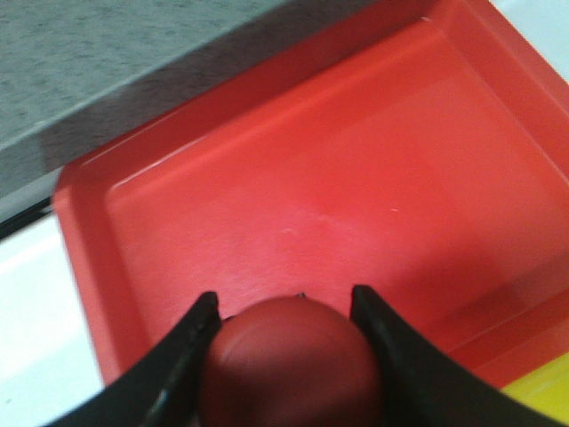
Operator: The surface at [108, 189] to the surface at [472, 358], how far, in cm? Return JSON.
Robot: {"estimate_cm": 27.2}
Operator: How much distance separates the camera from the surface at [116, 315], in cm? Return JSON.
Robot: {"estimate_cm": 28.8}
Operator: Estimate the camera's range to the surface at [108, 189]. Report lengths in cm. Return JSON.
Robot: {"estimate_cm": 33.7}
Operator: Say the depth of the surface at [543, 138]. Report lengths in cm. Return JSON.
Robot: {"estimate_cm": 27.8}
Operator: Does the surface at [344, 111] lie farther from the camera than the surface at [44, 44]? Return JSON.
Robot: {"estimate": true}
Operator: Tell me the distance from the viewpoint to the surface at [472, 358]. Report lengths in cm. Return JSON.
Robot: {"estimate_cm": 23.8}
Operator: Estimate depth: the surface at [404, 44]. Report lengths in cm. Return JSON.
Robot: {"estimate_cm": 32.7}
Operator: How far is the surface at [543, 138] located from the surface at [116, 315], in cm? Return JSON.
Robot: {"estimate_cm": 29.6}
